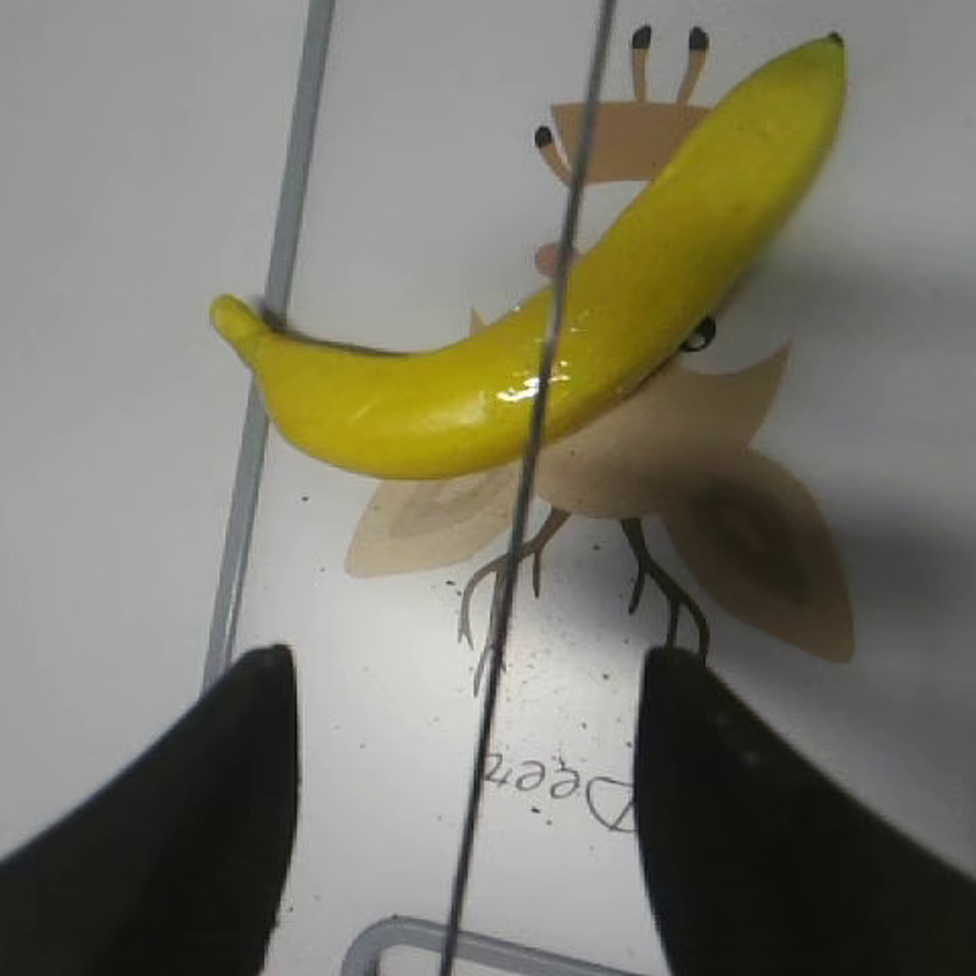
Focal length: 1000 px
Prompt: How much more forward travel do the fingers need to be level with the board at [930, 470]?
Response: Roughly 144 mm ahead of the tips.

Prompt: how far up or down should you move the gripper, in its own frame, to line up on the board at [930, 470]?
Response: You'd move 23 mm down.

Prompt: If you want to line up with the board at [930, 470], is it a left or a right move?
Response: My answer: right.

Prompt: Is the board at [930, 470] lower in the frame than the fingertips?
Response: No.

